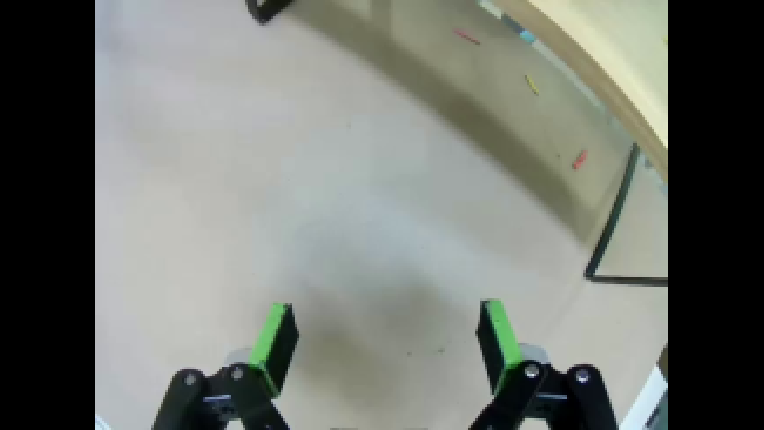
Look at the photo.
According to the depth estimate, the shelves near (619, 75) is 108 millimeters from the camera.
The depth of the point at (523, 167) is 273 millimeters.
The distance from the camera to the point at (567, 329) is 266 millimeters.
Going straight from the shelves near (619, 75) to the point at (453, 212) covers 171 millimeters.
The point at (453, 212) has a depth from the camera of 260 millimeters.
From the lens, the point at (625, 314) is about 277 millimeters away.
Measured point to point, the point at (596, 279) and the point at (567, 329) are 56 millimeters apart.
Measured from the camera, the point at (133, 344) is 213 millimeters away.
